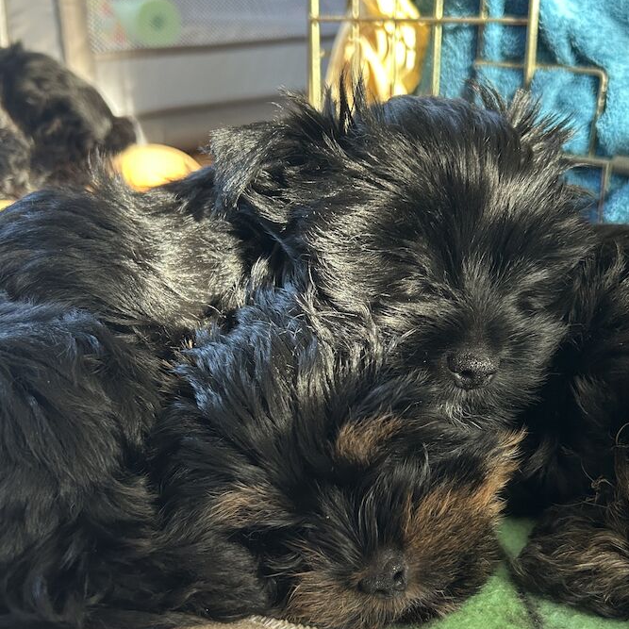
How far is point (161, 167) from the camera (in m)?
0.747
